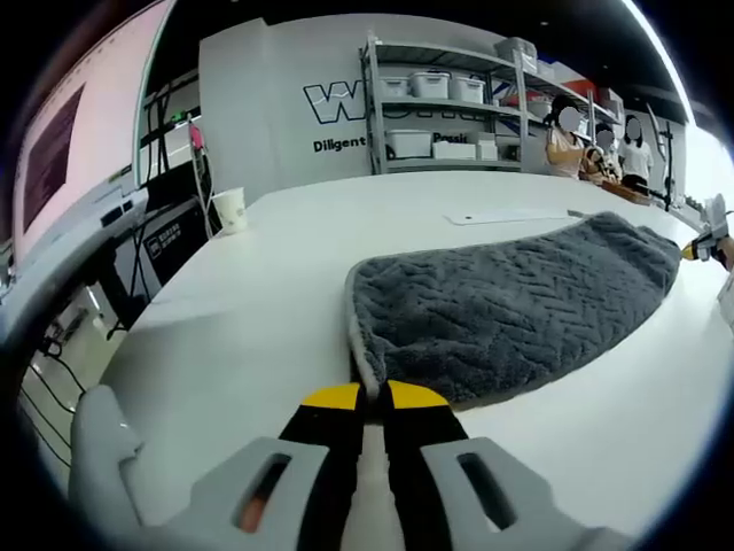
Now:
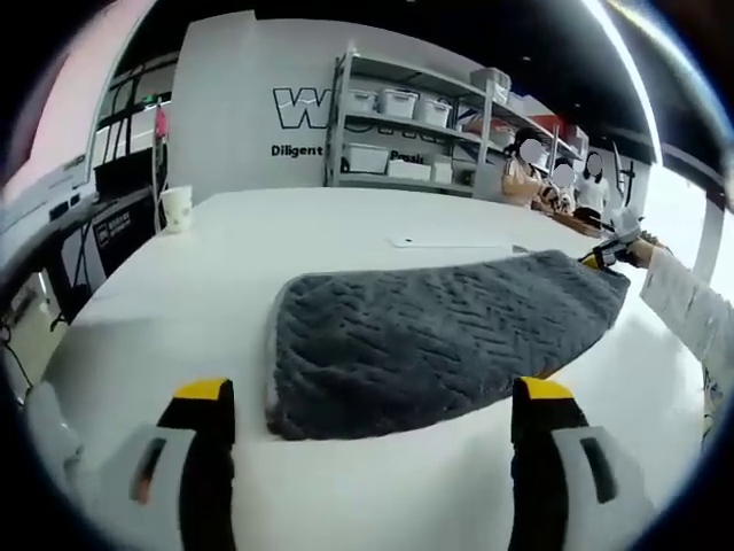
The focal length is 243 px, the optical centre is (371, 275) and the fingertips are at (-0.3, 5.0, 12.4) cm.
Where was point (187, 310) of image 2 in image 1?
[252, 303]
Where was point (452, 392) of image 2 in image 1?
[531, 362]
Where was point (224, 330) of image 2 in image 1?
[292, 318]
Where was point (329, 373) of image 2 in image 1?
[409, 352]
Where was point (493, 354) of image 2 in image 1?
[565, 323]
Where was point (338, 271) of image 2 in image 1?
[401, 253]
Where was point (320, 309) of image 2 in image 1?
[393, 290]
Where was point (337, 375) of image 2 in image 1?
[417, 354]
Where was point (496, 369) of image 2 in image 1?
[569, 338]
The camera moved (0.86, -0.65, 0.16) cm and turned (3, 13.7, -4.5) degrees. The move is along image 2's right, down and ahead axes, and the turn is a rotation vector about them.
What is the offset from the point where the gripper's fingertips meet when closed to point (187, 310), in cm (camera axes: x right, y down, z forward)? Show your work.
In image 1: (252, 303)
Lens distortion: too large to triangulate
Depth by eye ≈ 17.9 cm
Right of the camera ≈ -17.4 cm
Down from the camera ≈ 3.3 cm
From the fingertips = (right, down, depth) − fingertips = (-17.4, 3.3, 17.9) − (-0.3, 5.0, 12.4) = (-17.1, -1.7, 5.5) cm
Between the fingers? no
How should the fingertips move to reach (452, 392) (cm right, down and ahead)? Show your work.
In image 1: (531, 362)
Lens distortion: too large to triangulate
Depth by eye ≈ 13.2 cm
Right of the camera ≈ 5.0 cm
Down from the camera ≈ 7.2 cm
From the fingertips = (right, down, depth) − fingertips = (5.0, 7.2, 13.2) − (-0.3, 5.0, 12.4) = (5.3, 2.2, 0.8) cm
Between the fingers? no
